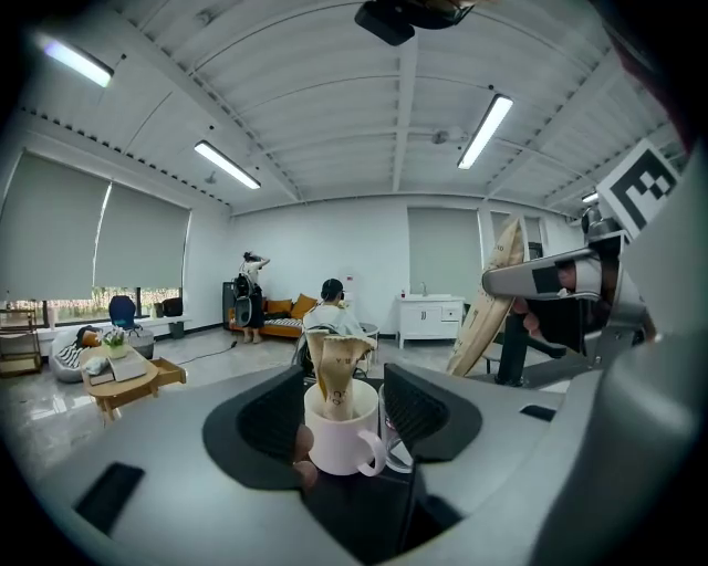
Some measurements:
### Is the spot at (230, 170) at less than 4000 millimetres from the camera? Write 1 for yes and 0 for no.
1

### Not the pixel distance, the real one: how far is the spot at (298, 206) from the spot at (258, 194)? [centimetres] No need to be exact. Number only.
89

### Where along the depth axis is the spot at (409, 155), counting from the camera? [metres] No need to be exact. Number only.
1.99

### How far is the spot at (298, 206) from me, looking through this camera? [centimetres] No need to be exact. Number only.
321

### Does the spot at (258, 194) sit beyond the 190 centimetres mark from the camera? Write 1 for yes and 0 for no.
1

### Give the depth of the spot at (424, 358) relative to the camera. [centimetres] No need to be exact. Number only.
200

